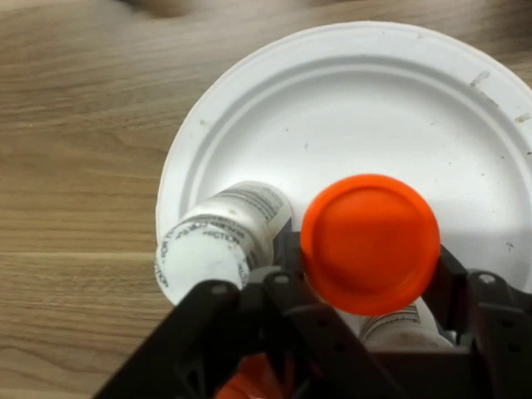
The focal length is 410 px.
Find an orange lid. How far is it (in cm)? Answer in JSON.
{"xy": [371, 245], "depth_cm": 14.7}
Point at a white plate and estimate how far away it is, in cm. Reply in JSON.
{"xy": [363, 97], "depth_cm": 20.9}
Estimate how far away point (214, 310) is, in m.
0.107
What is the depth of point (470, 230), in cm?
21.5
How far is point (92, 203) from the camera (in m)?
0.258
